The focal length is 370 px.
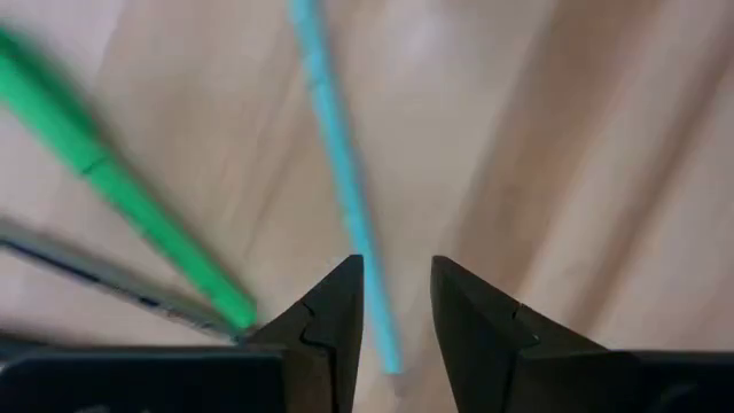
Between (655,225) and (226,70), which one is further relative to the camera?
(655,225)

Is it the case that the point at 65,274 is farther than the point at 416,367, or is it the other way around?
the point at 416,367

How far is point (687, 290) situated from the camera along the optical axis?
0.565ft

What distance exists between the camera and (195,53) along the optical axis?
0.125m

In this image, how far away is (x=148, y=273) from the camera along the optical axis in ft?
0.444

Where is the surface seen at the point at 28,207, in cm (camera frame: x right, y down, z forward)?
(-11.7, -0.1, 12.6)

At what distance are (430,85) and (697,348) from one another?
183 mm

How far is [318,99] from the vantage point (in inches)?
5.19

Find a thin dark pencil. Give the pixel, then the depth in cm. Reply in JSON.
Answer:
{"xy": [99, 275], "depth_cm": 13.3}

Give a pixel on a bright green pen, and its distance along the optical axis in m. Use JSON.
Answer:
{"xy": [109, 172], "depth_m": 0.119}

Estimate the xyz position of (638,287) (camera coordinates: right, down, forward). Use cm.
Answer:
(12.3, 3.5, 16.8)

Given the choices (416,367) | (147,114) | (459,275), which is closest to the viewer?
(459,275)

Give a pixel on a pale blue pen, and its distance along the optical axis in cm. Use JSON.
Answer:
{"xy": [342, 182], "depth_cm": 13.8}

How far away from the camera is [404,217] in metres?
0.146

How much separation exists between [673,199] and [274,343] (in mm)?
183

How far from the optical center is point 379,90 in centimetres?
13.6

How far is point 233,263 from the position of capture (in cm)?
13.9

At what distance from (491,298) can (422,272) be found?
7.5cm

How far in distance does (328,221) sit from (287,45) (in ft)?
0.211

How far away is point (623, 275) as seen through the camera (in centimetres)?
16.6
